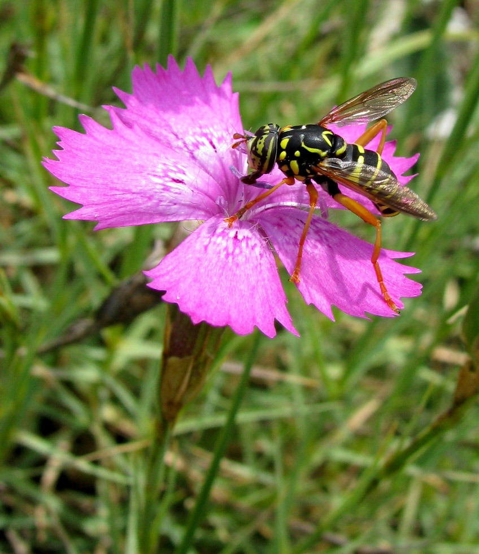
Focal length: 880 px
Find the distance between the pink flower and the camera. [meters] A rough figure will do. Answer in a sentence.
The depth is 0.07 metres.

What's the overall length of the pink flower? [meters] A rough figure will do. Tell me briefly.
Around 0.03 metres long.

